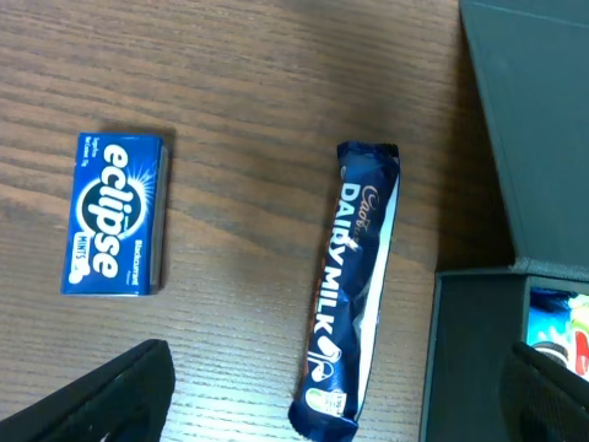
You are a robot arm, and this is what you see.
Imagine wiping the image blank with a sideways stroke beginning at the left border. Does the container at [470, 356] vanish ahead of the centre point?
(A) no (B) yes
Answer: (A) no
Does the blue Eclipse box at [118, 214] come after or before the image centre in a left-to-right scan?
(A) after (B) before
Answer: (B) before
If this photo were flipped top-to-bottom, on which side of centre would the container at [470, 356] be: right or left?
(A) right (B) left
Answer: (A) right
